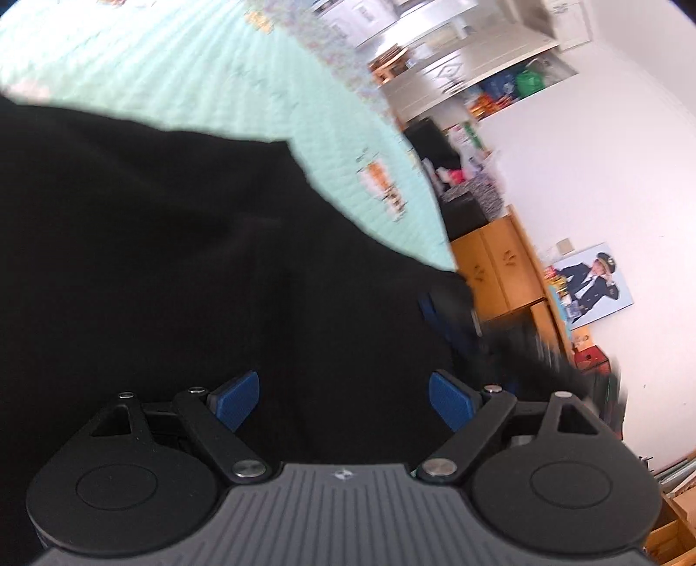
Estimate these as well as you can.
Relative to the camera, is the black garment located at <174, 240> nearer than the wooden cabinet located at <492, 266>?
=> Yes.
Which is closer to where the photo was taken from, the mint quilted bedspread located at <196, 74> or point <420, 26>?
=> The mint quilted bedspread located at <196, 74>.
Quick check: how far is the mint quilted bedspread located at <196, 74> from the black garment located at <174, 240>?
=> 217mm.
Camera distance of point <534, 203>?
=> 1638mm.
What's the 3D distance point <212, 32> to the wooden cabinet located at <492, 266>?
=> 1231mm.
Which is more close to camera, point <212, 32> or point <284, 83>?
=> Point <212, 32>.
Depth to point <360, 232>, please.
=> 338mm.
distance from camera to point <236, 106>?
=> 278mm.
